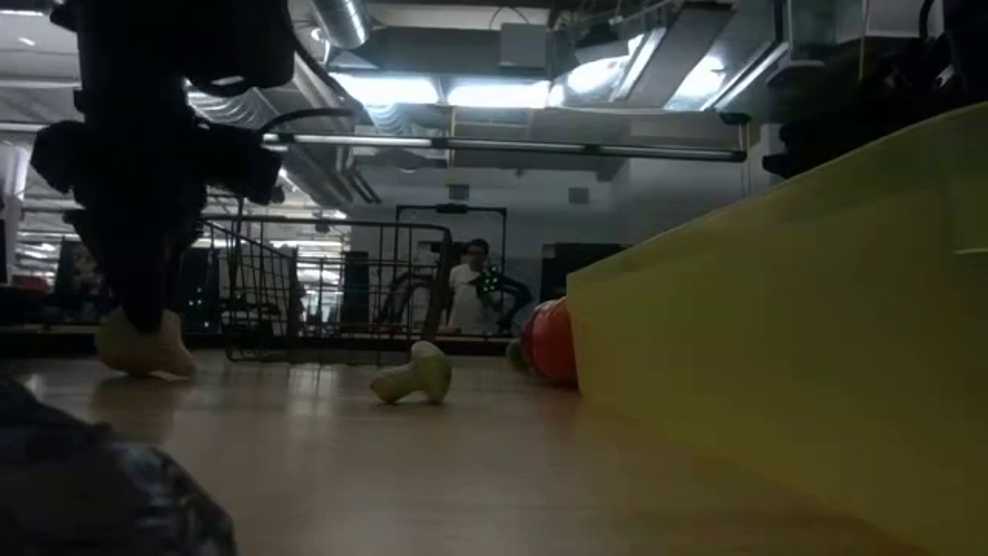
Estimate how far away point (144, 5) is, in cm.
31.3
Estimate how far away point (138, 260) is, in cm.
29.5
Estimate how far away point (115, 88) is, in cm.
30.3
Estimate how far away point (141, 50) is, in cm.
31.0
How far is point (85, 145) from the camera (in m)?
0.24
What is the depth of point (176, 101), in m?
0.32
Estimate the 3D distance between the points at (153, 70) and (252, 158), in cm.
7.4
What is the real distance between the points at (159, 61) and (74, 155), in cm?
11.0
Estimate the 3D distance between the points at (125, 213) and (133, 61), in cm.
10.5
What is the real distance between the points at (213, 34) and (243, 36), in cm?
1.8
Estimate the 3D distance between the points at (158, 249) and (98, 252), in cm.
2.9
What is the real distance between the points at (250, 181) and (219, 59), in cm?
7.5
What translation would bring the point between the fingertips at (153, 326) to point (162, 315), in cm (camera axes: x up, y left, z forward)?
0.5, 1.0, 2.4
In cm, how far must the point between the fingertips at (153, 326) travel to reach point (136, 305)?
3.7
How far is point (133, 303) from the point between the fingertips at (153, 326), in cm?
3.8
